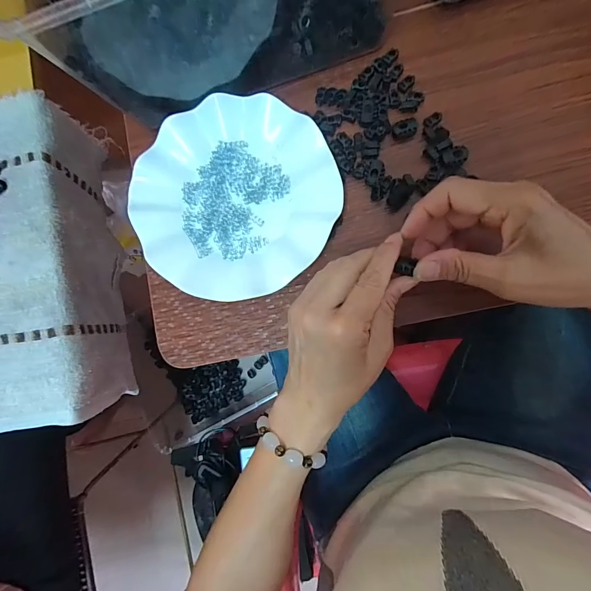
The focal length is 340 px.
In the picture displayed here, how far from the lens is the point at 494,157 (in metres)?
0.299

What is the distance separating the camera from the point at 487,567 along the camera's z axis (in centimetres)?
20.6

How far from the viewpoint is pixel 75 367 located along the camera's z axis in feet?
1.199

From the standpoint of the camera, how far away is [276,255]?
0.310m

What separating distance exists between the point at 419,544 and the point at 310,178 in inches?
11.54

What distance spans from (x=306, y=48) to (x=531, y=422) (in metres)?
0.453

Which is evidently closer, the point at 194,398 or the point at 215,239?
the point at 215,239

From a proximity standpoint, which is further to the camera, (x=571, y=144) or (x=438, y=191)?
(x=571, y=144)

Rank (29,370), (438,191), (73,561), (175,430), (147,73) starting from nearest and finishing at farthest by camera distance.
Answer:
(438,191) → (147,73) → (29,370) → (73,561) → (175,430)

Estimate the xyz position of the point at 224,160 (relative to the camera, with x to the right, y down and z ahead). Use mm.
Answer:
(-67, -127, 325)

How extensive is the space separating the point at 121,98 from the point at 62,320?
0.232m

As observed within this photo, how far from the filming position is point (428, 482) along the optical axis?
31.9 cm

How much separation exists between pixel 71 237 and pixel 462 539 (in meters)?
0.470

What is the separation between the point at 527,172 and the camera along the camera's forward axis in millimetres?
296

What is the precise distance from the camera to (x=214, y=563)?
0.904 feet

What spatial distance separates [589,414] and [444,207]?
0.341m

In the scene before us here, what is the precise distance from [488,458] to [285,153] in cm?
38.2

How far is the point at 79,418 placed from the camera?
0.363 meters

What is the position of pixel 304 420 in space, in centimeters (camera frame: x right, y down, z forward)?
(0.6, 9.1, 24.8)

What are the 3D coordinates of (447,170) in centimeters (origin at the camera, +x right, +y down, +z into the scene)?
(13.3, -10.9, 30.0)

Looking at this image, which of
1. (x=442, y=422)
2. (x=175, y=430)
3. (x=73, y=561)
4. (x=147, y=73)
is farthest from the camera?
(x=175, y=430)

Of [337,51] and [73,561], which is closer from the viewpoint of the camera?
[337,51]

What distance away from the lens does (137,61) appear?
0.273m
